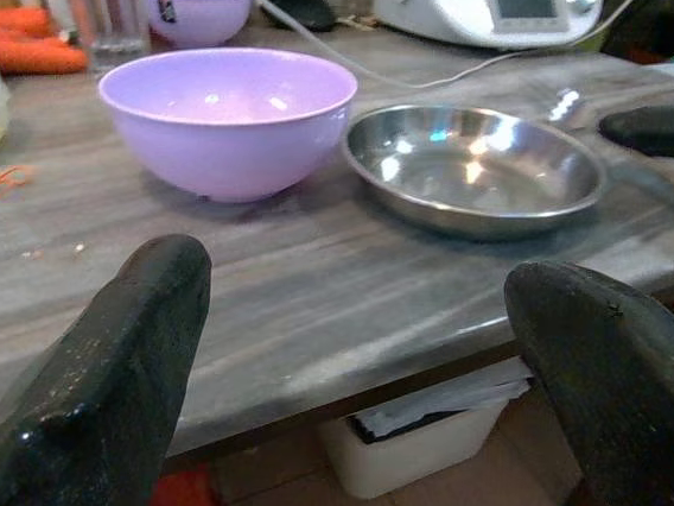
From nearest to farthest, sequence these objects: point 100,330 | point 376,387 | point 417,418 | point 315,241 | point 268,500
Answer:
point 100,330 → point 376,387 → point 315,241 → point 417,418 → point 268,500

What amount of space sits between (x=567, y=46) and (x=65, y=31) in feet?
2.108

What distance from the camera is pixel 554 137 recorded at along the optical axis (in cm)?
32.3

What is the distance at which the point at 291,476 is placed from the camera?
89.3 cm

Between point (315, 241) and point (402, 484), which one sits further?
point (402, 484)

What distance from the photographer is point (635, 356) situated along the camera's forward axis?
0.068 m

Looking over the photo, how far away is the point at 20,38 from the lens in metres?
0.455

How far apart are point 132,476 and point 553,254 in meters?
0.243

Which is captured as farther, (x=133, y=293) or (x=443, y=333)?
(x=443, y=333)

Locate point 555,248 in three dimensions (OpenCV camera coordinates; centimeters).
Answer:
(12.0, -0.2, 26.4)

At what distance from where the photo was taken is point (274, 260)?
0.794 feet

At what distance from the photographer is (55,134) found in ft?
1.142

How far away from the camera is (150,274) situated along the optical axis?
7.9cm

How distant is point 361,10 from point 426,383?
706 millimetres

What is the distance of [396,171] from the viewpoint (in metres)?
0.315

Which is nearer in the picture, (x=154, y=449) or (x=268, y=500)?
(x=154, y=449)

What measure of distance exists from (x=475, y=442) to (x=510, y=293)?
88.9cm

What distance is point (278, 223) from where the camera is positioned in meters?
0.268

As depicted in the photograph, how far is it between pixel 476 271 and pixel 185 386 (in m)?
0.186

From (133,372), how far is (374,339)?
14.9cm

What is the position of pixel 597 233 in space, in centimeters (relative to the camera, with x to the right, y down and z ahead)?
(15.1, -1.1, 27.9)

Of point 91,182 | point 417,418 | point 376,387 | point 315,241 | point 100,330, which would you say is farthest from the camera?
point 417,418

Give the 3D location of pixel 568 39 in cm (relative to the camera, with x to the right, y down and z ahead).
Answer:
(30.8, -28.3, 63.1)
